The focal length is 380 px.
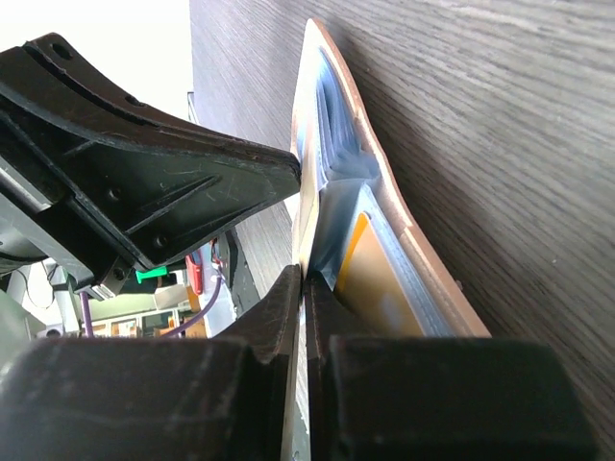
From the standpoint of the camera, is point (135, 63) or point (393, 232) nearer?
point (393, 232)

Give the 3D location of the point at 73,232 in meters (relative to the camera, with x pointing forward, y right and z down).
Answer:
(0.158, -0.100, 0.001)

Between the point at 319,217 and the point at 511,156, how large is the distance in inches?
2.24

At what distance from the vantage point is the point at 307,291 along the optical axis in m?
0.119

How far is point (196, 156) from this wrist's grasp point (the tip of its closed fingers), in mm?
65

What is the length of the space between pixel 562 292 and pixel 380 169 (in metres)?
0.056

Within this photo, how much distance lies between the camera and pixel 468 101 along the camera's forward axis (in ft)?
0.292

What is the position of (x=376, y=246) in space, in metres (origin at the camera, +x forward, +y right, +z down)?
(0.106, 0.019, 0.005)

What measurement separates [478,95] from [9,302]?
944mm

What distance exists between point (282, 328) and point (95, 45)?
0.652 metres

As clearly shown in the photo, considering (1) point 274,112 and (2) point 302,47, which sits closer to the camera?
(2) point 302,47

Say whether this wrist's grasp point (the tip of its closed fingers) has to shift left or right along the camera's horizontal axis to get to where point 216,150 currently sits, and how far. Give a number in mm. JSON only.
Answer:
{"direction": "left", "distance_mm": 36}

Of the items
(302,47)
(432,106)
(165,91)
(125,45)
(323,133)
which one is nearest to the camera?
(432,106)

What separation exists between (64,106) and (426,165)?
0.428 ft

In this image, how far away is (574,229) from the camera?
0.069m

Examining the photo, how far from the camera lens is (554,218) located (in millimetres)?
73

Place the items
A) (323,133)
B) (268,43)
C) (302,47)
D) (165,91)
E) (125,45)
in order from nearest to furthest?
1. (323,133)
2. (302,47)
3. (268,43)
4. (125,45)
5. (165,91)

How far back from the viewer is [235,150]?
0.163 m

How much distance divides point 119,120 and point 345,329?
0.413ft

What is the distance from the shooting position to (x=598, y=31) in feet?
0.204

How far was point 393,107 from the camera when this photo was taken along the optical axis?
11.7 cm

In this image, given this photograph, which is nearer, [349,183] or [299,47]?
[349,183]

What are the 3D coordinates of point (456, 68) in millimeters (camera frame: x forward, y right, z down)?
(91, 36, -39)

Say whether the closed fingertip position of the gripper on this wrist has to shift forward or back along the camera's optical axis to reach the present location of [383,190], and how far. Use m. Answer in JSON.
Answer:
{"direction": "back", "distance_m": 0.041}

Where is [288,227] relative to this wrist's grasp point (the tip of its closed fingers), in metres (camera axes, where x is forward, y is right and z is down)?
(0.081, -0.010, -0.020)

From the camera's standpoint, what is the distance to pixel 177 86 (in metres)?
0.655

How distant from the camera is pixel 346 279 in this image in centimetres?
11.9
